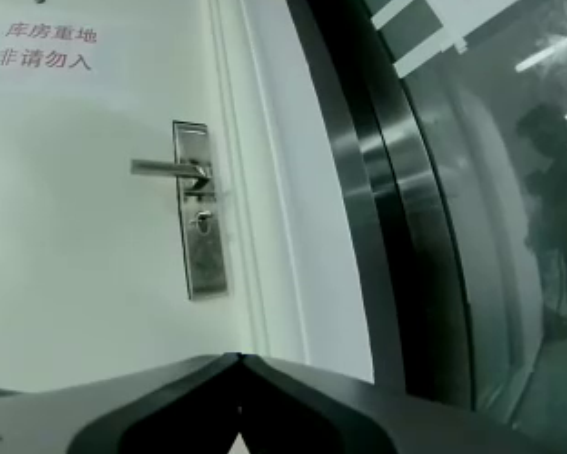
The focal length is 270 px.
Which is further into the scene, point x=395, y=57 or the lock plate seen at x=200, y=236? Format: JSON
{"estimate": "point x=395, y=57"}
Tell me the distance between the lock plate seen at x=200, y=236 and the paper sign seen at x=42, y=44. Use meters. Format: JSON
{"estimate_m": 0.495}
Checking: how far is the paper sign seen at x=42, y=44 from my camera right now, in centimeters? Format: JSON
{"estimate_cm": 34.4}
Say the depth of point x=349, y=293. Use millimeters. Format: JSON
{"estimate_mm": 598}
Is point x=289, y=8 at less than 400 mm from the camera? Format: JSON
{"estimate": false}
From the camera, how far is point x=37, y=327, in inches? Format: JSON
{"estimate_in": 11.2}
